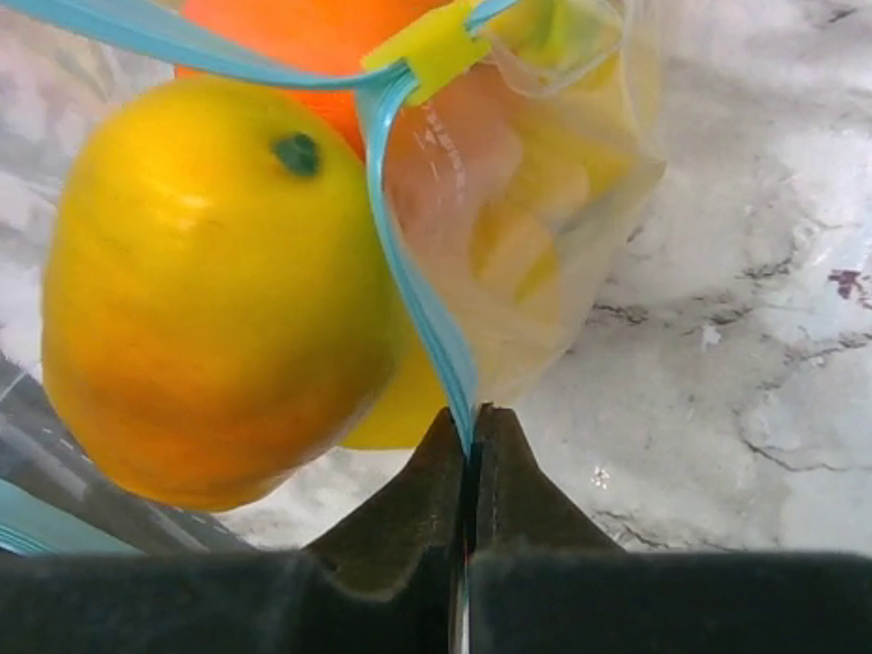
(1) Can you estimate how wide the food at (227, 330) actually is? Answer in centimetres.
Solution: 6.4 centimetres.
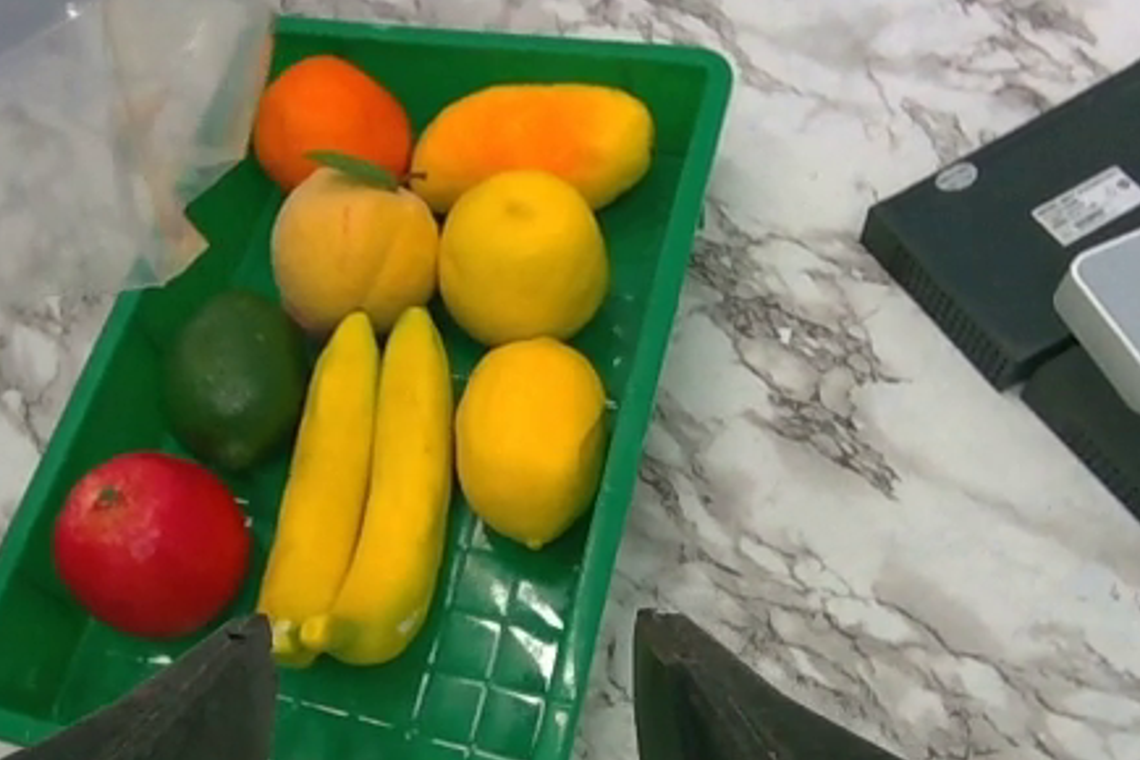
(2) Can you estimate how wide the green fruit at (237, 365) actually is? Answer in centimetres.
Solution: 6.1 centimetres.
